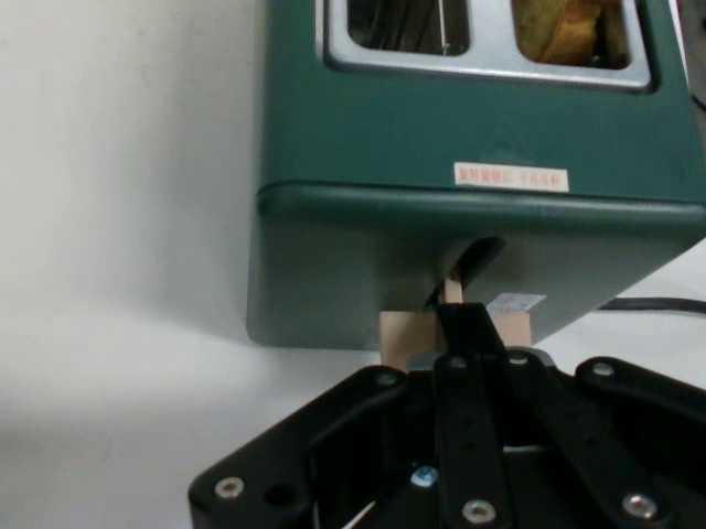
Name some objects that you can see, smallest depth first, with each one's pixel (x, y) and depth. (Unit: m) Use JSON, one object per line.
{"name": "green toaster", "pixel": [404, 144], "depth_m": 0.178}
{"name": "bread slice", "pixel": [563, 32], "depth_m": 0.212}

